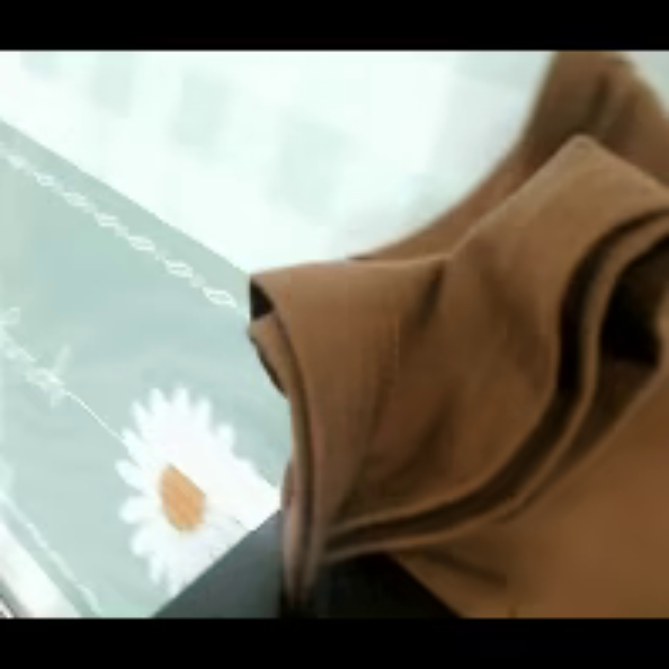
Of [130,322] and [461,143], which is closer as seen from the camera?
[461,143]

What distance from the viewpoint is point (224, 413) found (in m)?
0.412

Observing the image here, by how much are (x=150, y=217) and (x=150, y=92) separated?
0.069 metres

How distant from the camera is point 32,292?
53.7 cm

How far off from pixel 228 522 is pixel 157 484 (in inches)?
2.49

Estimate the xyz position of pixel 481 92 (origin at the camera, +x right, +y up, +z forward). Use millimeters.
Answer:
(56, 93, 308)

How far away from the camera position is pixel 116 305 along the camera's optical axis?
472 millimetres

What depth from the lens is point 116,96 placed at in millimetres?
462

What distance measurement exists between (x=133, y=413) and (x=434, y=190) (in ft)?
0.793

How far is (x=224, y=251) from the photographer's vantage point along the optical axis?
1.336ft

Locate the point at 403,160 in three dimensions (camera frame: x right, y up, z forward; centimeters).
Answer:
(2.9, 7.3, 33.4)

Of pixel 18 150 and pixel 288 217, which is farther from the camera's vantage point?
pixel 18 150

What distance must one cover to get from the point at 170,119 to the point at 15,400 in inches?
10.10

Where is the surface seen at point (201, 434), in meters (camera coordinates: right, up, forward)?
(-0.074, -0.055, 0.425)

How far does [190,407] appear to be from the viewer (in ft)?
1.411

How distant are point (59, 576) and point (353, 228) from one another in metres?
0.350

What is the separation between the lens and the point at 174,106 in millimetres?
428

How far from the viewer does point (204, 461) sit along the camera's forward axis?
0.425m

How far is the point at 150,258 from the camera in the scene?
0.448 m

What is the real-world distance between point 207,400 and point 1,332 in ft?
0.773
